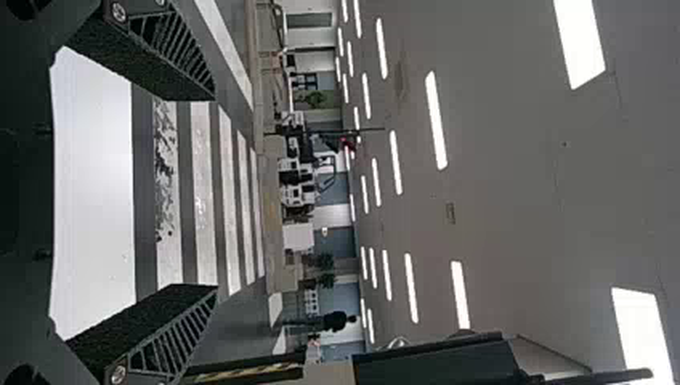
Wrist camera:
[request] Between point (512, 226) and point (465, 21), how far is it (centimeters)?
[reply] Approx. 209.1 cm
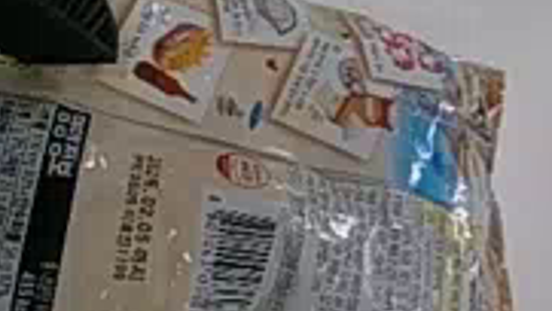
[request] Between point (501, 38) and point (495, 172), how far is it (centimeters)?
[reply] Approx. 10.8 cm
